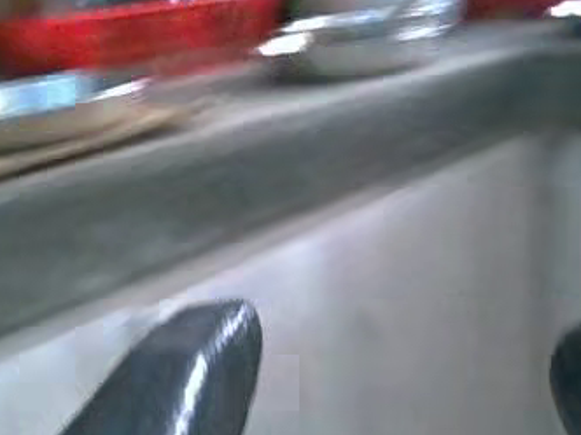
please estimate depth for pixel 44,275
Use inches. Answer: 17.0 inches
Along the viewing direction, how far away is pixel 84,44, in inches? Answer: 30.7 inches
Range to pixel 354,165, in inches? Answer: 22.6 inches
Distance between pixel 354,165 and pixel 84,44 please
Use inches. Answer: 14.2 inches
Find the distance between pixel 403,37 and pixel 329,34. Use inches. Answer: 2.6 inches
Please report the distance between the lens and pixel 193,425. Use inches. Answer: 2.7 inches
